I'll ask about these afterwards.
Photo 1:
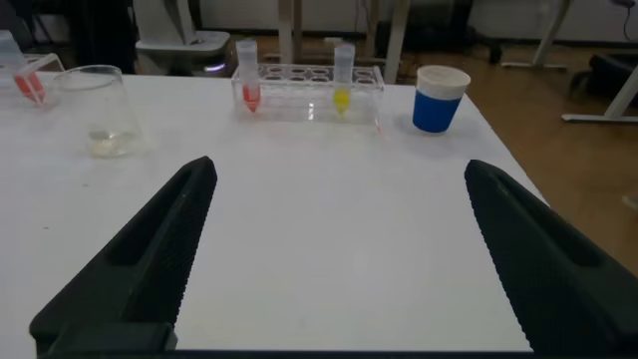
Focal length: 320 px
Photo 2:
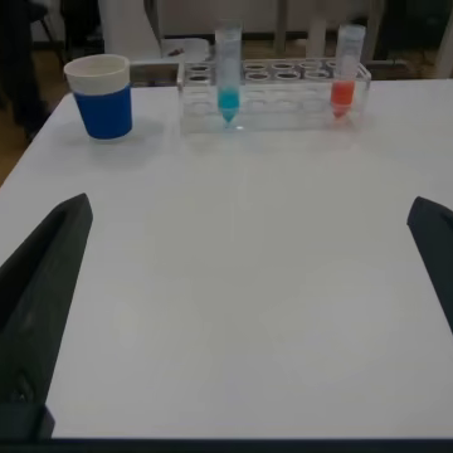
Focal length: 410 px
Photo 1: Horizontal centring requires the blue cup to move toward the left.
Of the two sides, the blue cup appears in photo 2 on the left.
